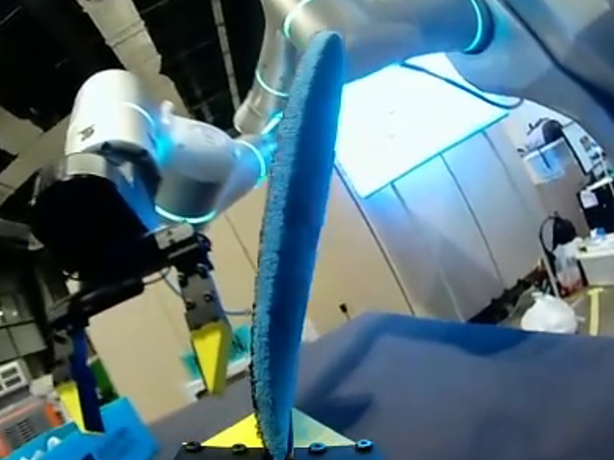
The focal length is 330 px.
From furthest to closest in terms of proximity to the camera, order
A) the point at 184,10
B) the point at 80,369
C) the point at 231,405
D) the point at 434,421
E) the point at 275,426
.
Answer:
the point at 184,10 → the point at 231,405 → the point at 434,421 → the point at 80,369 → the point at 275,426

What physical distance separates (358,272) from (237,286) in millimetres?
819

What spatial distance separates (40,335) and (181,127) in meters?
7.052

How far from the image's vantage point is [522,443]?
175mm

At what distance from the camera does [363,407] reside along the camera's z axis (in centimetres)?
38.9

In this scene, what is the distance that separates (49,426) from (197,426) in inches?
106.86

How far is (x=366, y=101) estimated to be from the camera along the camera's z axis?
1848 millimetres

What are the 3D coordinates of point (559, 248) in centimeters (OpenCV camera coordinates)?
(180.2, 4.4, 186.3)

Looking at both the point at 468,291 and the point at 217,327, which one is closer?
the point at 217,327

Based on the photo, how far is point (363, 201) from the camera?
2.199 m

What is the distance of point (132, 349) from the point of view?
219.9 centimetres

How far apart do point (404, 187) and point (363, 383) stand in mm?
1981

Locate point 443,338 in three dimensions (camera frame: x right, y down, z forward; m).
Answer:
(0.220, 0.164, 0.476)

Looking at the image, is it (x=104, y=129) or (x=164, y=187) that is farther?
(x=164, y=187)

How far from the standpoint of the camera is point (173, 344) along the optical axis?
223.7 centimetres

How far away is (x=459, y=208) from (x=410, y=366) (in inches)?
83.48

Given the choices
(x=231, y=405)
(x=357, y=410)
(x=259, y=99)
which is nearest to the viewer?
(x=357, y=410)

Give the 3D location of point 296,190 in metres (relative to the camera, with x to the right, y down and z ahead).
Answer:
(-0.002, -0.008, 0.071)

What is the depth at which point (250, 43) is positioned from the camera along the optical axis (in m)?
4.065

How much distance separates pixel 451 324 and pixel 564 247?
2.066 meters

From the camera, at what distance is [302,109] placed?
6.9 centimetres

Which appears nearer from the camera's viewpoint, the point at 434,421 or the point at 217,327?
the point at 217,327

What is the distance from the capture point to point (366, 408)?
1.241 feet
